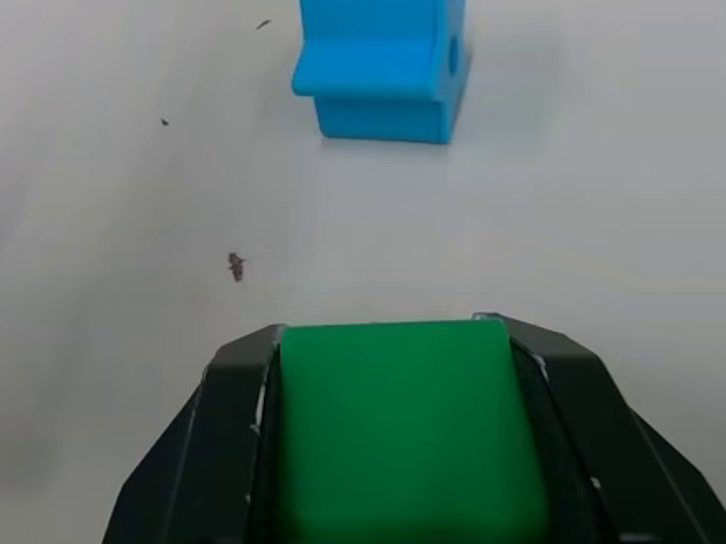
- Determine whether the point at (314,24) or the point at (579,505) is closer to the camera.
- the point at (579,505)
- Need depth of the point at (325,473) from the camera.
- about 6.9 centimeters
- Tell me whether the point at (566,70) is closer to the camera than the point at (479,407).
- no
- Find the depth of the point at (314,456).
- about 7.1 centimeters
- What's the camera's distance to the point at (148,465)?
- about 6.4 centimeters
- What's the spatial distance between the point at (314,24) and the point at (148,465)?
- about 9.5 centimeters
